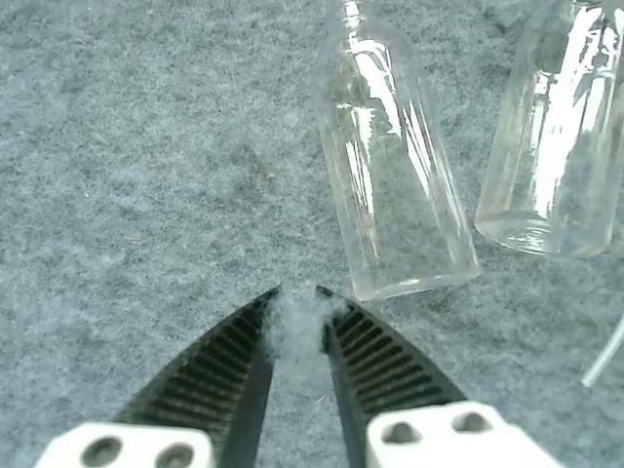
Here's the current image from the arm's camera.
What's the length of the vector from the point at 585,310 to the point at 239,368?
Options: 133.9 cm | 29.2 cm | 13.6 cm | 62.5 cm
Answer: 13.6 cm
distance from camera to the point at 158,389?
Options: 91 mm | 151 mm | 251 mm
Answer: 91 mm
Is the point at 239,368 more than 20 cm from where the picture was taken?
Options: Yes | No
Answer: No
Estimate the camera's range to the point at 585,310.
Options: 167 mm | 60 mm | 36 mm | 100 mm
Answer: 167 mm
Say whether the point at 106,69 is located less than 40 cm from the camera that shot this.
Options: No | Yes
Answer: Yes
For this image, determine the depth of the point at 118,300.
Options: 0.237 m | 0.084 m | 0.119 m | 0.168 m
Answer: 0.168 m
